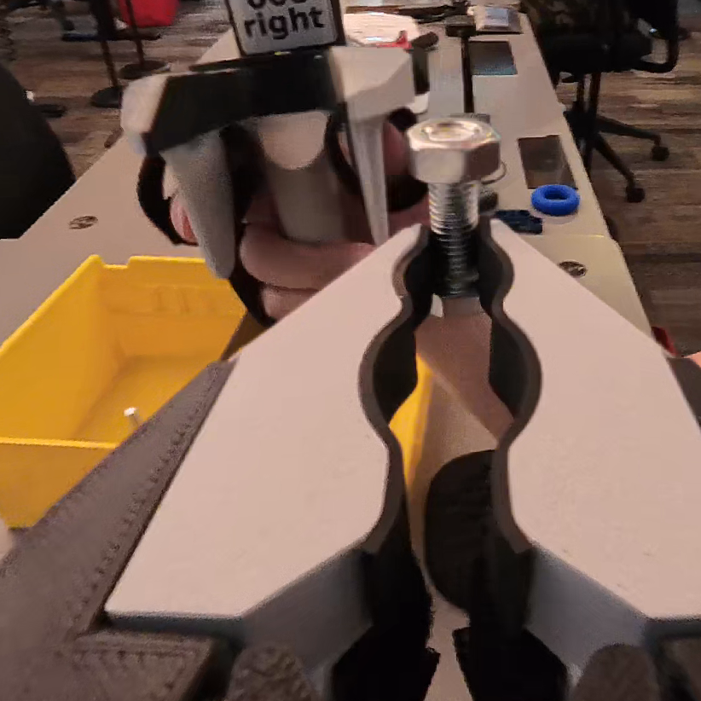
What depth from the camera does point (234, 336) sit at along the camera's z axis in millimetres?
592

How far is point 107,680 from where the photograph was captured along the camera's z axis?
6.7 cm

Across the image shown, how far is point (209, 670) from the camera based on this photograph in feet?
0.218

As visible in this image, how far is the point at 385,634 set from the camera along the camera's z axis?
0.433 meters

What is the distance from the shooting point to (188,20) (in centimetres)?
451.6

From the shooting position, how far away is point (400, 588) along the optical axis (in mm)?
458

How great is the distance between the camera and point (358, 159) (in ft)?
0.620

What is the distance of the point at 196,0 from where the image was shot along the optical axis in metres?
4.986

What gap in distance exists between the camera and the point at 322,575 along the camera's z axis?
0.072 meters
